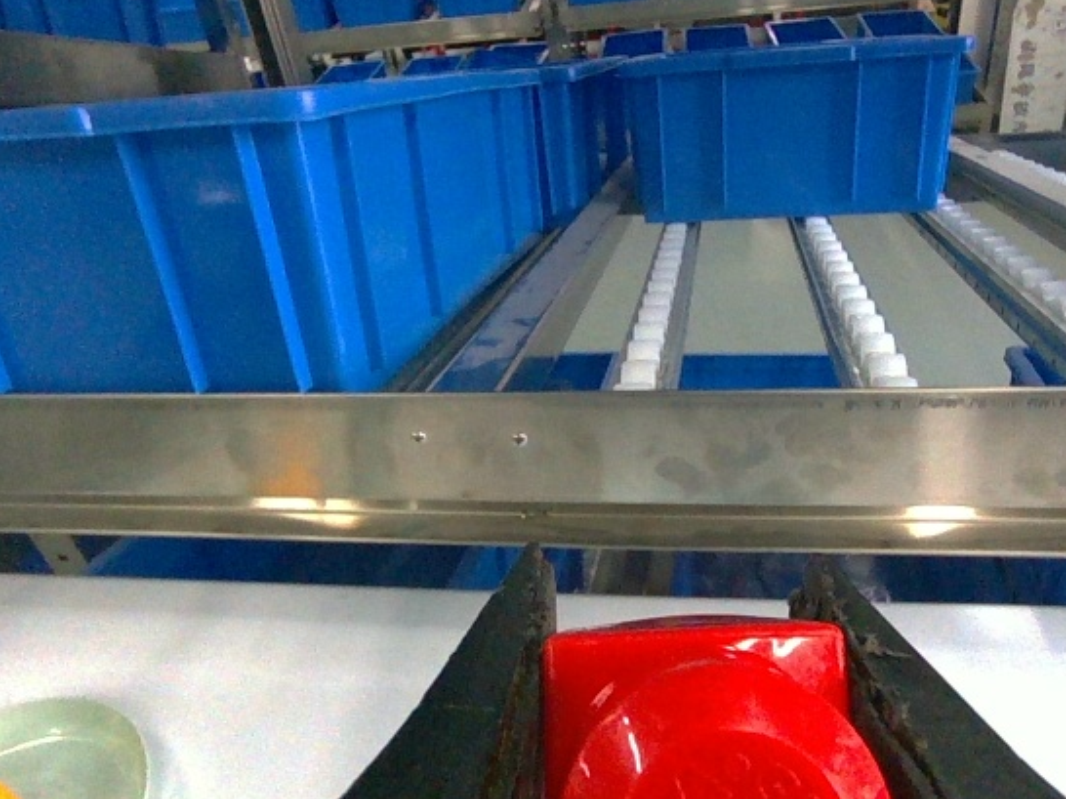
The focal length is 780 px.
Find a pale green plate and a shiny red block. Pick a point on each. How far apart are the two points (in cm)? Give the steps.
Pale green plate: at (71, 755), depth ≈ 45.0 cm
Shiny red block: at (699, 731), depth ≈ 6.8 cm
Gap in the image plane ≈ 36.6 cm
Depth gap = 45.0 − 6.8 = 38.2 cm
Straight-line distance = √(gap in the image plane² + depth gap²) = √(36.6² + 38.2²) = 52.9 cm
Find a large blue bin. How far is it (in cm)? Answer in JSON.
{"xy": [270, 241], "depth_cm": 39.5}
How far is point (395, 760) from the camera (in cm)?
6.4
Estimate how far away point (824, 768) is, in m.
0.065
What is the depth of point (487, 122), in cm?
65.1
